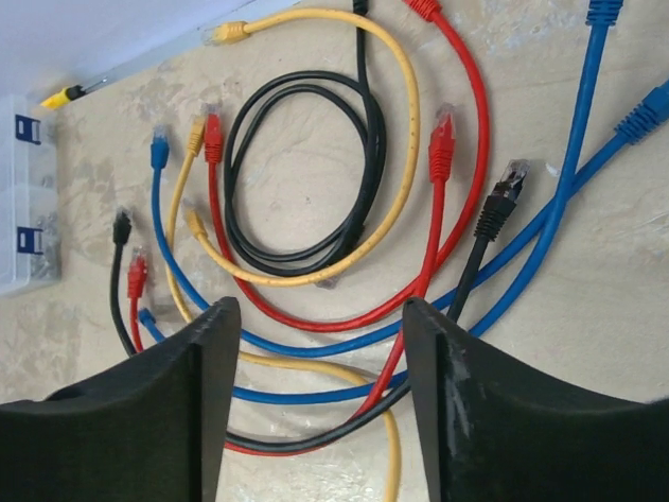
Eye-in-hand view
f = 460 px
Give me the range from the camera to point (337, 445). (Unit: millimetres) 278 millimetres
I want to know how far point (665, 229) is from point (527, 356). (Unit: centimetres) 8.1 centimetres
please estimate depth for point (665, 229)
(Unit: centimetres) 19.8 centimetres
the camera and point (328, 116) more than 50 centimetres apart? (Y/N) N
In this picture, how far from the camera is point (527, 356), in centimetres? 22.4 centimetres
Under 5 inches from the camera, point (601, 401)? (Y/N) Y
